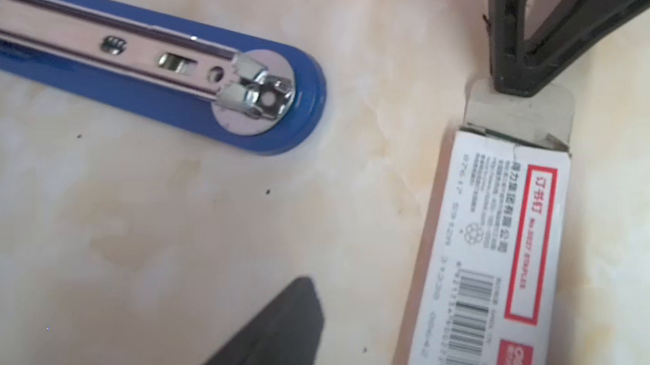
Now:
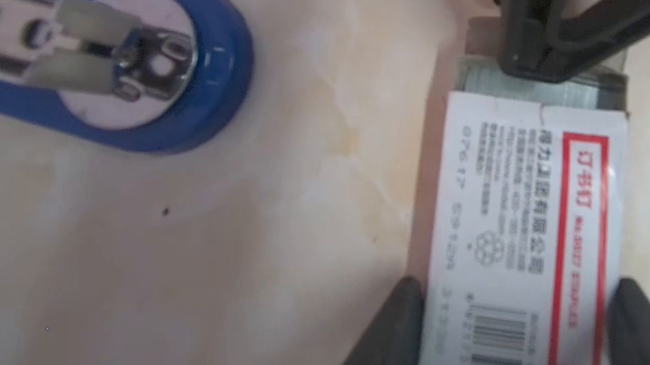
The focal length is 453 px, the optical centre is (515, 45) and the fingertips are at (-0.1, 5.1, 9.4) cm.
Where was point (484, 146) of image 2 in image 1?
[476, 168]
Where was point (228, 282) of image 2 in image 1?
[304, 239]
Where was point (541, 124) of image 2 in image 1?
[513, 158]
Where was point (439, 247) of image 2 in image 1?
[441, 230]
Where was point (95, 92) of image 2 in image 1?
[238, 112]
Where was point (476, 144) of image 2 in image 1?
[471, 166]
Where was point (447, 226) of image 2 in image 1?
[448, 217]
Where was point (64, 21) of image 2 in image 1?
[236, 66]
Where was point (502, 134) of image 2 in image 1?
[488, 161]
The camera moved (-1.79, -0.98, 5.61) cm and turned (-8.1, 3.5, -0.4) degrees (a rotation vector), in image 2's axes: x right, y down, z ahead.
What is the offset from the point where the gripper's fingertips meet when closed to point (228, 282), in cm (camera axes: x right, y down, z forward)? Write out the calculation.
Same point in image 1: (304, 239)
Lens distortion: small
With the camera's turn undone = (304, 239) rotated by (8.1, -3.5, 0.4) degrees = (280, 170)
Shift in y = 170 − 282 = -112 px
Pixels from centre = 170 − 45 = 125 px
Depth = (focal length × move down − pixels from centre × move ahead) ÷ shift = (453 × (-0.98) − 125 × 5.61) ÷ (-112) = (-443.94 − 701.25) ÷ (-112) = -1145.19 ÷ (-112) = 10.2 cm
Right of the camera ≈ -6.5 cm
Down from the camera ≈ 5.0 cm
Offset = (right, down, depth) − fingertips = (-6.5, 5.0, 10.2) − (-0.1, 5.1, 9.4) = (-6.4, -0.1, 0.8) cm
Between the fingers? no
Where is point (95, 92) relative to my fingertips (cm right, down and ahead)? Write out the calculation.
Same point in image 1: (238, 112)
Lens distortion: small
With the camera's turn undone = (238, 112) rotated by (8.1, -3.5, 0.4) degrees = (201, 47)
Shift in x = 201 − 95 = 106 px
Pixels from centre = 201 − 515 = -314 px
Depth = (focal length × move right − pixels from centre × move ahead) ÷ shift = (453 × (-1.79) − (-314) × 5.61) ÷ 106 = (-810.87 − (-1761.54)) ÷ 106 = 950.67 ÷ 106 = 9.0 cm
Right of the camera = (x − centre x) × depth ÷ focal length = (95 − 515) × 9.0 ÷ 453 = -8.3 cm
Down from the camera = (y − centre y) × depth ÷ focal length = (92 − 45) × 9.0 ÷ 453 = 0.9 cm
Offset = (right, down, depth) − fingertips = (-8.3, 0.9, 9.0) − (-0.1, 5.1, 9.4) = (-8.2, -4.2, -0.4) cm
Between the fingers? no
